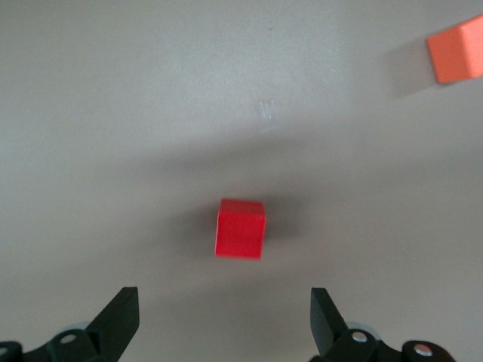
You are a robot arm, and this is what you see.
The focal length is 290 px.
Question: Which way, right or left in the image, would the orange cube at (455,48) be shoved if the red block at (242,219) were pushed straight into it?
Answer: right

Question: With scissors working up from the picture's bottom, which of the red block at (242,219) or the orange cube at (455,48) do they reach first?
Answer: the red block

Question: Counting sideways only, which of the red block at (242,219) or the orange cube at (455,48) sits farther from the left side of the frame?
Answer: the orange cube

